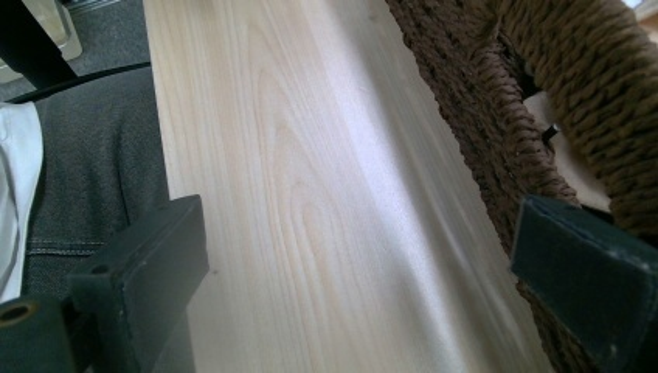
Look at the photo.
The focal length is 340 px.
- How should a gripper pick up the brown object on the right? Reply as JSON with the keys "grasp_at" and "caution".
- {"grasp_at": "the thick braided rim or handle", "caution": "grip firmly but gently so the weave isn't crushed, and keep it level so nothing inside spills"}
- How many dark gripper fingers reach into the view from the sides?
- There are two dark gripper fingers, one on each side.
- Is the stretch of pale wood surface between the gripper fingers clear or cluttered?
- The wood surface between the fingers is clear, with nothing lying on it.
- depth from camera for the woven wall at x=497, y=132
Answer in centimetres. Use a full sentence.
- Seen from the camera, the woven wall at x=497, y=132 lies at a depth of 14.0 cm.
